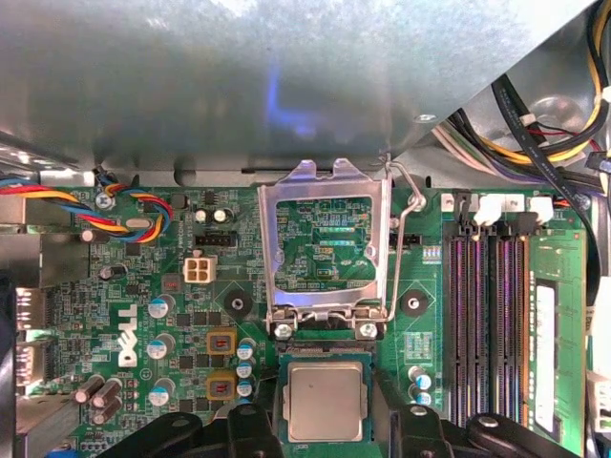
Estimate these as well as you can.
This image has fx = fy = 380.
the motherboard seen at [124, 285] camera distance: 160 mm
3D distance between the motherboard seen at [124, 285] and the cpu seen at [325, 402]: 97 mm
depth to point [508, 235]: 155 mm
distance camera to point [421, 292]: 163 mm
depth at the cpu seen at [325, 402]: 151 mm
